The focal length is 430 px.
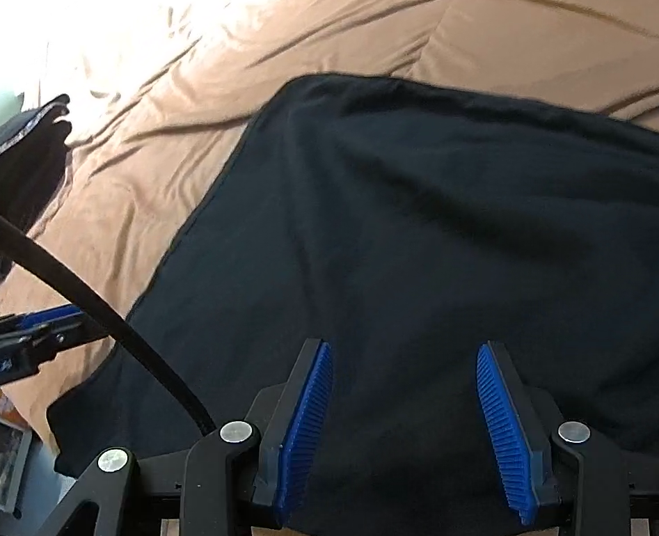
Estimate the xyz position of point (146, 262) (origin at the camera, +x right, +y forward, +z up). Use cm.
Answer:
(-14.2, 32.3, 0.2)

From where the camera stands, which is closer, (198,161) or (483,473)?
(483,473)

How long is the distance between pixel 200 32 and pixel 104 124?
0.194 metres

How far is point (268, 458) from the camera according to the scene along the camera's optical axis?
0.238 ft

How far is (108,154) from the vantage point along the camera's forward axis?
18.61 inches

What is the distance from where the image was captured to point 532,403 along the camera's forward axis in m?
0.080

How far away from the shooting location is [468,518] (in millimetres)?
150

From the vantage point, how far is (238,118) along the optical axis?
37.4cm

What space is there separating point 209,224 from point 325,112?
4.21 inches

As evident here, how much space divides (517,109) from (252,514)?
0.235 meters

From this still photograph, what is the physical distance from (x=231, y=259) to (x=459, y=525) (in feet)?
0.616

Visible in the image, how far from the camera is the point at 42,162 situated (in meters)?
0.530

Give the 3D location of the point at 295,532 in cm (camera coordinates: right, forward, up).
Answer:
(-2.1, 18.4, -12.4)

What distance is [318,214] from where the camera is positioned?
243mm

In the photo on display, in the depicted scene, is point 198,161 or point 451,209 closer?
point 451,209

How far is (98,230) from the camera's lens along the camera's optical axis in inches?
15.21

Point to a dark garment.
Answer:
(12, 205)
